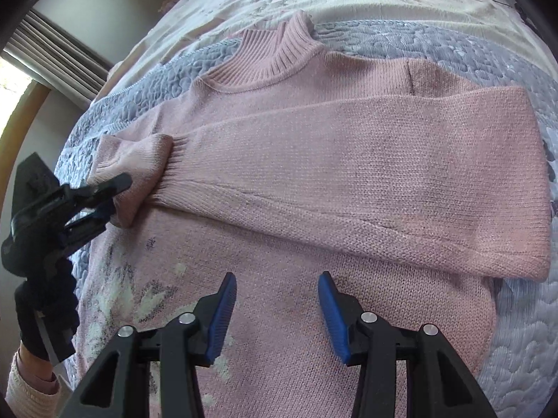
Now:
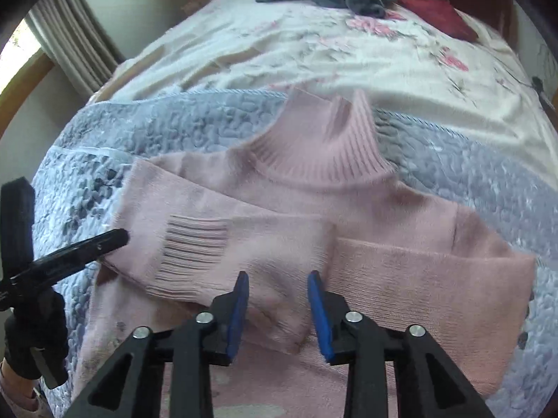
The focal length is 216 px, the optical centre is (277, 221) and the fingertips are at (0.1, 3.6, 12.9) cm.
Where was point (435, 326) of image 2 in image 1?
[415, 168]
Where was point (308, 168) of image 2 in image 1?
[257, 74]
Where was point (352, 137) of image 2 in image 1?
[286, 38]
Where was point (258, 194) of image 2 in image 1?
[217, 105]
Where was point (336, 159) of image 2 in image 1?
[276, 58]
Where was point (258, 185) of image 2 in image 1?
[217, 99]
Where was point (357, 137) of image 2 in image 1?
[289, 36]
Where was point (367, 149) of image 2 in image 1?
[298, 39]
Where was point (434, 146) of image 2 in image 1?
[381, 33]
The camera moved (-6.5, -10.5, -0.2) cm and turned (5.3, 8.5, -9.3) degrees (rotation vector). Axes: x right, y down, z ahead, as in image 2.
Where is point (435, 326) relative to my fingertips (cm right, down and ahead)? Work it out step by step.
In image 1: (415, 168)
Lens distortion: too large to triangulate
Estimated depth ≈ 13.7 cm
Right of the camera ≈ 14.1 cm
Down from the camera ≈ 9.5 cm
Offset = (right, down, depth) - fingertips = (14.1, 9.5, 13.7) - (0.1, 3.6, 12.9) = (14.0, 5.9, 0.8) cm
Would the fingertips close on that exact spot? no
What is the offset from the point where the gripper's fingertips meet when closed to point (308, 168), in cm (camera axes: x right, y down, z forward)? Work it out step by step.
In image 1: (257, 74)
Lens distortion: too large to triangulate
Estimated depth ≈ 23.3 cm
Right of the camera ≈ 3.5 cm
Down from the camera ≈ -5.8 cm
Offset = (right, down, depth) - fingertips = (3.5, -5.8, 23.3) - (0.1, 3.6, 12.9) = (3.4, -9.4, 10.4) cm
Would the fingertips close on that exact spot? no
